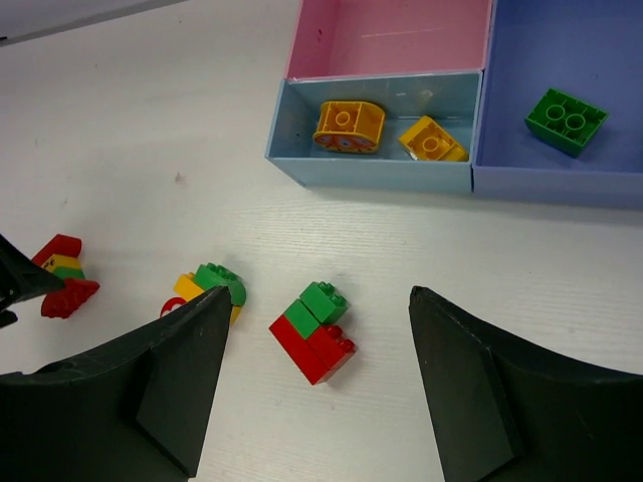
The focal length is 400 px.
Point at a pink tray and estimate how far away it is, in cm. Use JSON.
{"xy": [345, 37], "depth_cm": 41.9}
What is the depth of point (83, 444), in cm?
6.1
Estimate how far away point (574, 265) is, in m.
0.300
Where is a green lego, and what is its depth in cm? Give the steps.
Location: (561, 121)
Edge pixels: (537, 106), (592, 136)
Span in pixels = √((592 − 537)² + (136 − 106)²) = 63 px
Actual span ≈ 4.7 cm
Depth = focal length × actual span / span in pixels = 400 × 4.7 / 63 = 29.8 cm
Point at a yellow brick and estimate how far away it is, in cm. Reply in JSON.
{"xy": [186, 288], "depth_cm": 38.8}
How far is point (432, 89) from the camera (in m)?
0.316
